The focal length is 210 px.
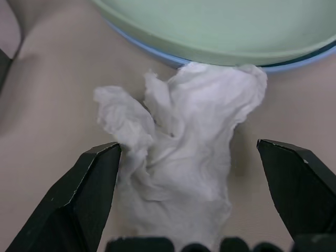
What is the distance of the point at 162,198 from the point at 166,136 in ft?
0.087

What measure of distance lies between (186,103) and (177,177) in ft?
0.109

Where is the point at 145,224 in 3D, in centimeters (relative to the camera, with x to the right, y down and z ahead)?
(-0.8, 4.2, 8.8)

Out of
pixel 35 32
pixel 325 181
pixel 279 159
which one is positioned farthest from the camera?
pixel 35 32

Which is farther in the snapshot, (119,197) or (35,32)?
(35,32)

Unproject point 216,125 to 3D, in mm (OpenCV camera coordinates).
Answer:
(23, 0, 94)

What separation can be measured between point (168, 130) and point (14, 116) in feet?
0.280

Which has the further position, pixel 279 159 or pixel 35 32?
pixel 35 32

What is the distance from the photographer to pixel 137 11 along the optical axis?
0.122 meters

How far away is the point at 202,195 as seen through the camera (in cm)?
8.8

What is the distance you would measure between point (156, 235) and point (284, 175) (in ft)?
0.187

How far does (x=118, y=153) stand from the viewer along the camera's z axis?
0.090 metres

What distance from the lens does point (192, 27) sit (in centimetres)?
12.7

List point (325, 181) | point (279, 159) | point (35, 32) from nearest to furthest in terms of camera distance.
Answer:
point (325, 181), point (279, 159), point (35, 32)

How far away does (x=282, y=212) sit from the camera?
0.083 meters

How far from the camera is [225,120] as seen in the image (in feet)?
0.313

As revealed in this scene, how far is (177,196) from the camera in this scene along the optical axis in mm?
88

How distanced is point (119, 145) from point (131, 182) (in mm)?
17

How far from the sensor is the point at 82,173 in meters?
0.067

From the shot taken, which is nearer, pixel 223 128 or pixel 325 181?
pixel 325 181

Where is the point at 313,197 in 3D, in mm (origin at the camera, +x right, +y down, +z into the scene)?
(48, 23, 67)

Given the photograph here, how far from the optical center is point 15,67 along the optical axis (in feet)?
0.396

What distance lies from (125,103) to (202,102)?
0.035 meters
